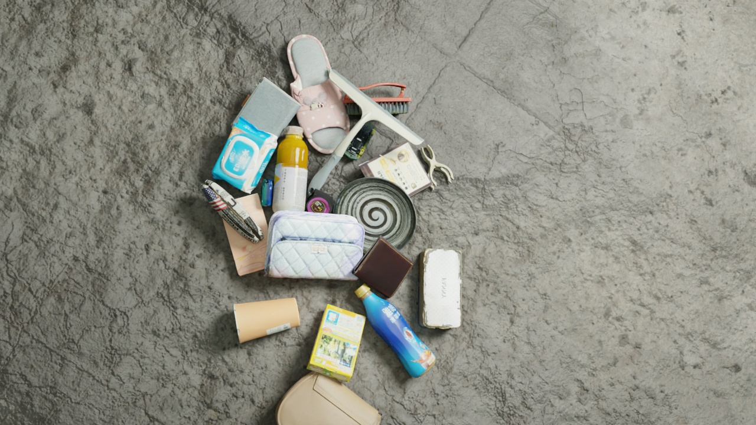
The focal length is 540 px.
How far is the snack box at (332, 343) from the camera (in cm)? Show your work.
Opposite edges: (347, 310), (327, 375)
Real size ≈ 13.8 cm
Size in pixels = √((347 - 327)² + (375 - 310)²) = 68 px
Distance from the camera = focal length · real size / size in pixels = 540 · 13.8 / 68 = 109.6 cm
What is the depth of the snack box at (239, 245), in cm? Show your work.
Opposite edges: (238, 198), (258, 271)
Real size ≈ 15.9 cm
Size in pixels = √((258 - 238)² + (271 - 198)²) = 76 px
Distance from the camera = focal length · real size / size in pixels = 540 · 15.9 / 76 = 113.0 cm
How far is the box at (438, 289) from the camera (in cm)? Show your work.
Opposite edges: (440, 248), (440, 328)
Real size ≈ 17.1 cm
Size in pixels = 328 - 248 = 80 px
Distance from the camera = focal length · real size / size in pixels = 540 · 17.1 / 80 = 115.4 cm
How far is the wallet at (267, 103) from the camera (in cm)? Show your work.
Opposite edges: (266, 78), (234, 123)
Real size ≈ 11.9 cm
Size in pixels = √((266 - 234)² + (123 - 78)²) = 55 px
Distance from the camera = focal length · real size / size in pixels = 540 · 11.9 / 55 = 116.8 cm
